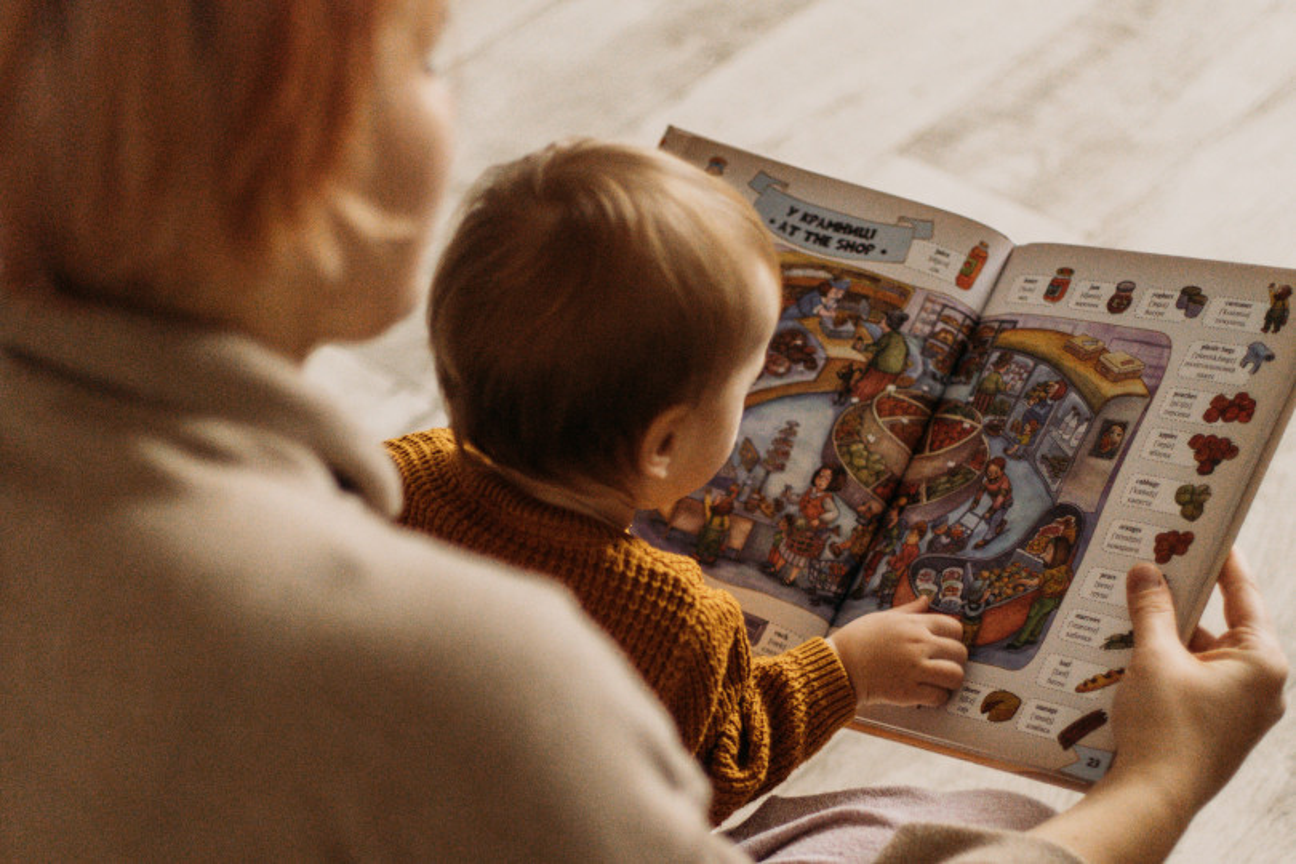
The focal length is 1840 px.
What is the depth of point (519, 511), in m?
0.856
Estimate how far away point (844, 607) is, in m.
1.013
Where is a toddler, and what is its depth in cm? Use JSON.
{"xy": [632, 424], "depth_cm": 84.9}
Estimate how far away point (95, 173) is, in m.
0.595
